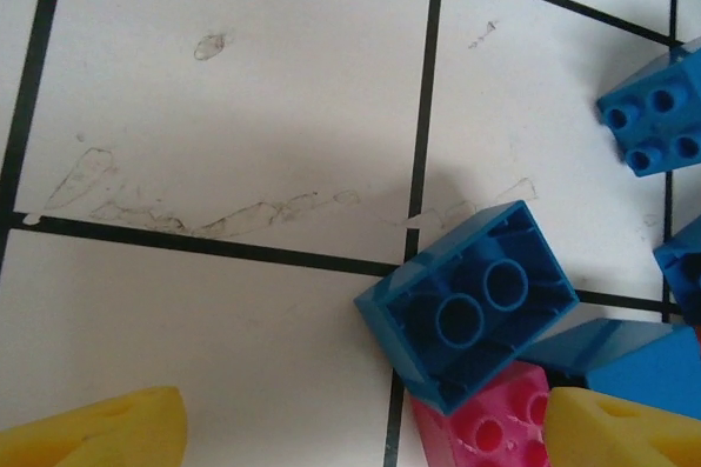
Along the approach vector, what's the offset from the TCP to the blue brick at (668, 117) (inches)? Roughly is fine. approx. 3 inches
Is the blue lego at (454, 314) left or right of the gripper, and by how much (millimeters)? 23 millimeters to the right
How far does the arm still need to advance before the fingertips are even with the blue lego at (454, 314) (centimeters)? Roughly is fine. approx. 3 centimeters
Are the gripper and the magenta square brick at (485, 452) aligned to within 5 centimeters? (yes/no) yes
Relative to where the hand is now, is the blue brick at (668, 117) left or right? right
